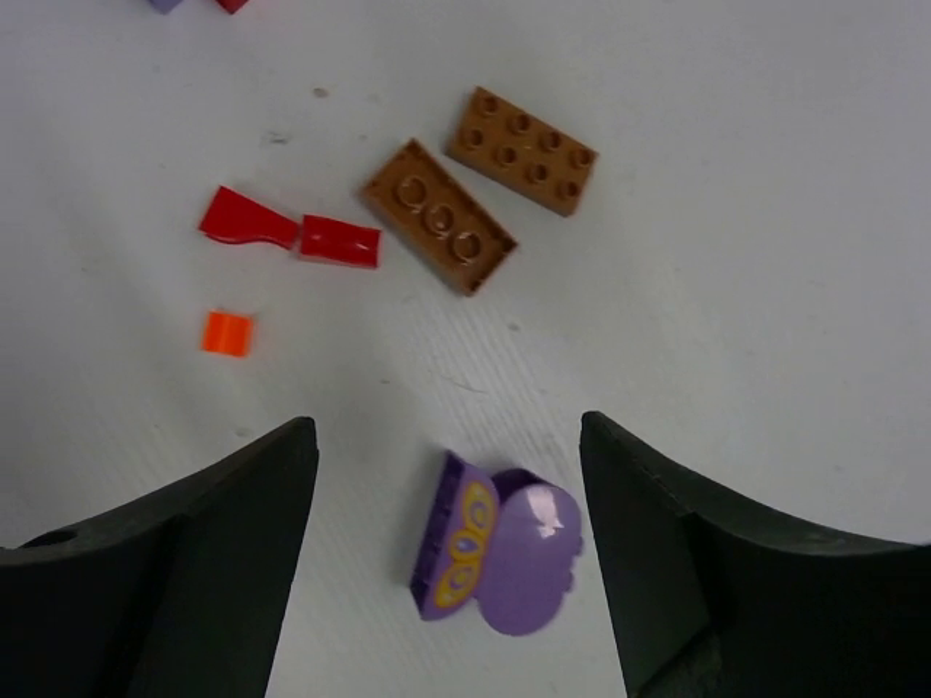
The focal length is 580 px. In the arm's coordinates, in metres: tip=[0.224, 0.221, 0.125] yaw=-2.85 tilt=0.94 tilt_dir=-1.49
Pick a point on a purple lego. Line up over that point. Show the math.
Purple lego: at (502, 538)
Where the gripper would land: (391, 406)
Gap right in the image: about 0.040 m
Gap up in the image: about -0.052 m
Image right, in the arm's axes = (cos(yaw), sin(yaw)) = (cos(-2.85), sin(-2.85)) = (-0.958, -0.287)
Image up, in the arm's axes = (-sin(yaw), cos(yaw)) = (0.287, -0.958)
Move = gap right * image right + gap up * image up = 0.040 * (-0.958, -0.287) + (-0.052) * (0.287, -0.958) = (-0.053, 0.038) m
Goal = tip + move = (0.224, 0.221) + (-0.053, 0.038) = (0.171, 0.259) m
Distance to move = sqrt((-0.053)^2 + 0.038^2) = 0.065 m
Already lined up (within 0.02 m)? 0.065 >= 0.02, so no
